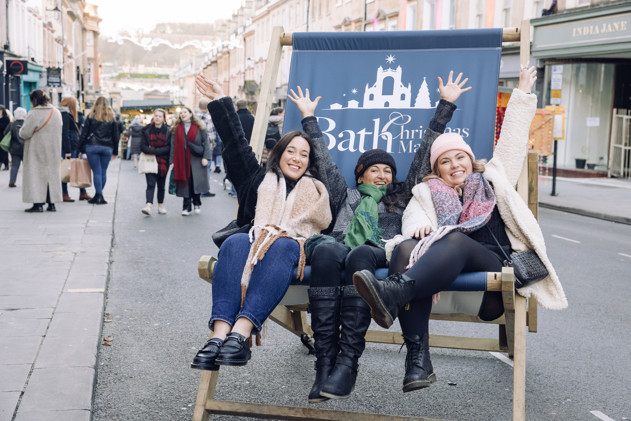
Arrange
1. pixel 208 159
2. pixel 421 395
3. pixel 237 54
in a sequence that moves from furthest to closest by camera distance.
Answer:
1. pixel 237 54
2. pixel 208 159
3. pixel 421 395

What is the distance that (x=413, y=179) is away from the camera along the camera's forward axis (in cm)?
368

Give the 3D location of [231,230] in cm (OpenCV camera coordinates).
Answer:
(-44, 10, 335)

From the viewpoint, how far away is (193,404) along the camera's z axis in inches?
129

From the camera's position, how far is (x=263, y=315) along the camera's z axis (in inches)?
110

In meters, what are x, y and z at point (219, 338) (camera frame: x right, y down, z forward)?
(-0.41, 0.54, 2.76)

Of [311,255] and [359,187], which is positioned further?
[359,187]

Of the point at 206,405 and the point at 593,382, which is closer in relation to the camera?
the point at 206,405

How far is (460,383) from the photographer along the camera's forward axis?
361 cm

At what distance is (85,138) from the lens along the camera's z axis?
10305mm

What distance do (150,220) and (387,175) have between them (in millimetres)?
6439

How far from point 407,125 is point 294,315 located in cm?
143

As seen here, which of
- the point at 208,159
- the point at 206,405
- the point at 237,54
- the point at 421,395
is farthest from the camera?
the point at 237,54

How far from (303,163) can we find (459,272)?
1137 mm

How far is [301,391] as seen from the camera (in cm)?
348

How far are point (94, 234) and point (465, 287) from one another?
19.6 ft

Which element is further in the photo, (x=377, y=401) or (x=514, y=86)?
(x=514, y=86)

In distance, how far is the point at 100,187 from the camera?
10547 millimetres

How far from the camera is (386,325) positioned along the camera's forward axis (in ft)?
8.81

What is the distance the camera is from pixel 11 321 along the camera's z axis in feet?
13.9

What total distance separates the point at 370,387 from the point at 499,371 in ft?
2.71

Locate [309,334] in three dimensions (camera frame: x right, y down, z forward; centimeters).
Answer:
(-4, 76, 396)

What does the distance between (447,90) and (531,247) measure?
106cm
